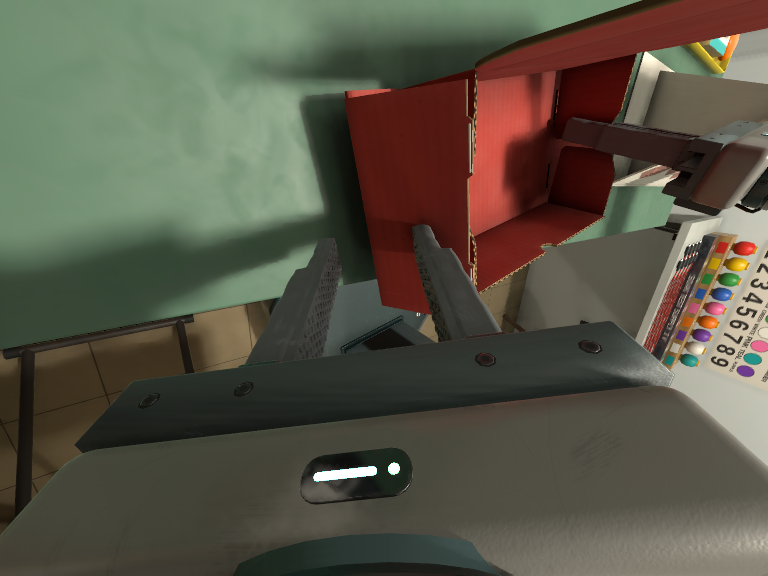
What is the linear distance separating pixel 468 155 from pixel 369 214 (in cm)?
8.1

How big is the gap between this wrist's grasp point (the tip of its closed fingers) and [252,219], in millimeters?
92

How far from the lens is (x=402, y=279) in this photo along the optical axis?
0.235 meters

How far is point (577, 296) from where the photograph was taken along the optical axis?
183.9 cm

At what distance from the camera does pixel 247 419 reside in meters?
0.066

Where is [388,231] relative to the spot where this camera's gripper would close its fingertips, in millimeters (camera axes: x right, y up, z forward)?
(9, 14, 13)

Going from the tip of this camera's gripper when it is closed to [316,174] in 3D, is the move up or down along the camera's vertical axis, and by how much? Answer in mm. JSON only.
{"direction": "up", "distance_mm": 60}

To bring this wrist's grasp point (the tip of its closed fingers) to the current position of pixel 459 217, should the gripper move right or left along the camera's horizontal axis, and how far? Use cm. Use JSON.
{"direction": "right", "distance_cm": 5.1}

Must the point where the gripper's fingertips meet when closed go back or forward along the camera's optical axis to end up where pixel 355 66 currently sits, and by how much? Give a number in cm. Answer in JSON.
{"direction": "forward", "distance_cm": 2.0}

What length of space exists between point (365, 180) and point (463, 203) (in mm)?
70

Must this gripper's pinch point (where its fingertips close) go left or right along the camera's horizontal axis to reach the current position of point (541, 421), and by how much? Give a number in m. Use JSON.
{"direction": "right", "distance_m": 0.034}

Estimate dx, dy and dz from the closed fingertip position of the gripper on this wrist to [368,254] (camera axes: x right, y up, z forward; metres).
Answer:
(-0.009, 0.005, 0.082)

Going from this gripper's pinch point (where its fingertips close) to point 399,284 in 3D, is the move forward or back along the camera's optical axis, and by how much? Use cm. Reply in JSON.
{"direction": "forward", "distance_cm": 3.3}

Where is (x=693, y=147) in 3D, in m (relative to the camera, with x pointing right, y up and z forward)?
(0.253, 0.115, 0.250)

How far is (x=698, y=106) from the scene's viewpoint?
48.1 centimetres

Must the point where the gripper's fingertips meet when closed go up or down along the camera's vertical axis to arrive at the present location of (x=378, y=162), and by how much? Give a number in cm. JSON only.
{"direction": "up", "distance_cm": 5.4}

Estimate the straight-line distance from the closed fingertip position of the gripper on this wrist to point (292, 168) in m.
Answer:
0.088

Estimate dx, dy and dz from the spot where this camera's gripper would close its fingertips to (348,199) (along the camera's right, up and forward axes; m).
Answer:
(-0.024, 0.048, 0.052)

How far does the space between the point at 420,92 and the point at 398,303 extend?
0.146 m

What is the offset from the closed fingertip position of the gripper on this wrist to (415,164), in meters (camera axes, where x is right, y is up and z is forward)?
(0.024, 0.047, -0.023)
